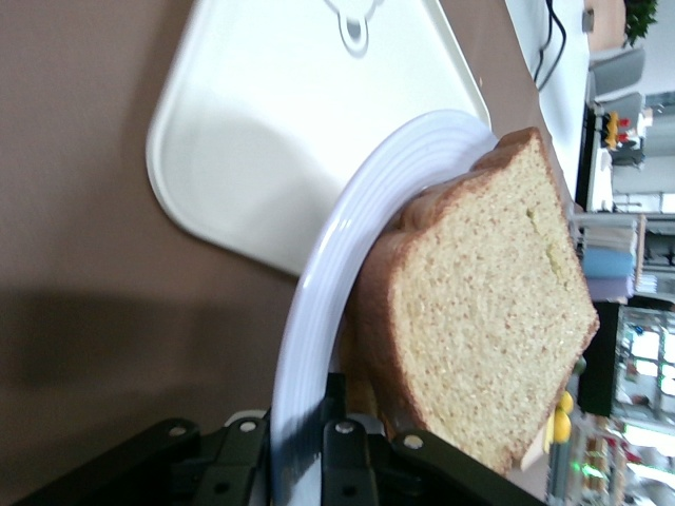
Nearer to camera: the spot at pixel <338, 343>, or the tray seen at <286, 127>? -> the spot at pixel <338, 343>
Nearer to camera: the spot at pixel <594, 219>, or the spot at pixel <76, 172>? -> the spot at pixel <76, 172>
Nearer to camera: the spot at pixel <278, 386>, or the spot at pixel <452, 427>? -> the spot at pixel <278, 386>
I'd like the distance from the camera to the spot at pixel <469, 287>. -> 15.8 cm
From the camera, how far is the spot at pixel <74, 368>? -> 14.9 cm
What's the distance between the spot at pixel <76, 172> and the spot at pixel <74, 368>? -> 7.2 cm
